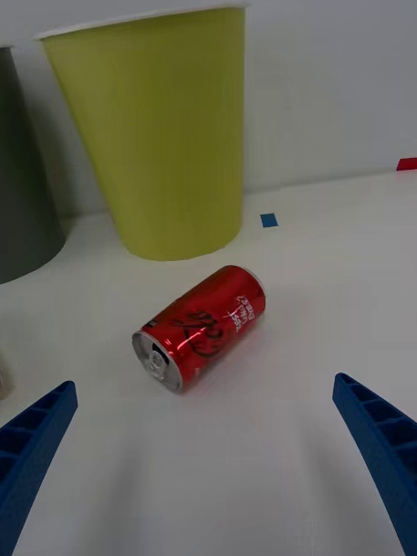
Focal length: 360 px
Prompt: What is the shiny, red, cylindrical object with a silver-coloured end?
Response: A drink can

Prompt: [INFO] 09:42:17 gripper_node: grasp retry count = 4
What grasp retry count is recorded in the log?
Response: 4

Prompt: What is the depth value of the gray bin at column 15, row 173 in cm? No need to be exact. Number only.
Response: 39

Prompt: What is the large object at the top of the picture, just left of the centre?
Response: It is a yellowish-green bin.

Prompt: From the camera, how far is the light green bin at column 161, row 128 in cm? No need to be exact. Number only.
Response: 33

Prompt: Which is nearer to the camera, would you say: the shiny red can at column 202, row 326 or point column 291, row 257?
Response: shiny red can at column 202, row 326

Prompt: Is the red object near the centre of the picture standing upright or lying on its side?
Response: Lying on its side

